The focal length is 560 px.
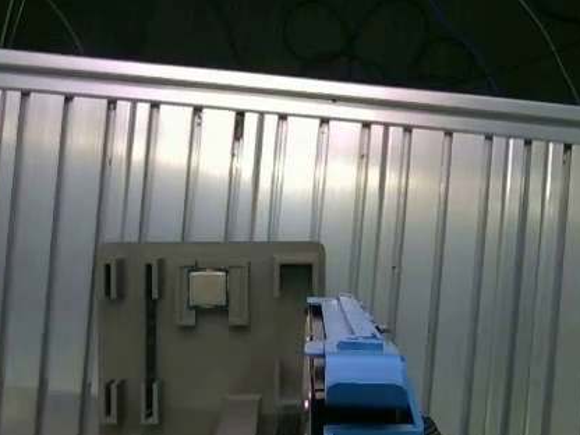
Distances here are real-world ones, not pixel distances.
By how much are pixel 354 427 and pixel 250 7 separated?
4.485 ft

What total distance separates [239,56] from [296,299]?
974 millimetres

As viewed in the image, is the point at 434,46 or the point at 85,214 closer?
the point at 85,214

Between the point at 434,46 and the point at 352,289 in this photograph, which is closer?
the point at 352,289

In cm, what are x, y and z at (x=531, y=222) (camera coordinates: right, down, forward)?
(23.4, 0.5, 52.3)

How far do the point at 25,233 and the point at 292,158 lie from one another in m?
0.257

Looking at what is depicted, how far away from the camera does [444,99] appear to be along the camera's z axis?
0.524m

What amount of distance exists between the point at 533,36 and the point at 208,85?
1.137m

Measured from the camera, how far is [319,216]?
0.522 m

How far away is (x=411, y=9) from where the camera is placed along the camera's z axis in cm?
136.5

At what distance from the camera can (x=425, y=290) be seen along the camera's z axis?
1.708 ft

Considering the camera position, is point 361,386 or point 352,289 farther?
point 352,289

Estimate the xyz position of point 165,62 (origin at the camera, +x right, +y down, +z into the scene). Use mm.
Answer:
(-300, -375, 1356)

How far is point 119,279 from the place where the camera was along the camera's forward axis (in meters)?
0.505

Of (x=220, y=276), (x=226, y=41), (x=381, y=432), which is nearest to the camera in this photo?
(x=381, y=432)

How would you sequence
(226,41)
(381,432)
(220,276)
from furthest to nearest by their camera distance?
1. (226,41)
2. (220,276)
3. (381,432)

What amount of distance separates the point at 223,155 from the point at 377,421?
424 millimetres

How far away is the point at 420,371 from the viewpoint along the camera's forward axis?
517 mm

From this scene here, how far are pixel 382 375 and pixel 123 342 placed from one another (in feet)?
1.415

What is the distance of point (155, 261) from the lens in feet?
1.631

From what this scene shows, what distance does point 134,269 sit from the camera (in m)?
0.512

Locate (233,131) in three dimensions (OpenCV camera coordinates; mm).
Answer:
(-53, -80, 526)

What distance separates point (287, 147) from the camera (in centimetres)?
52.5
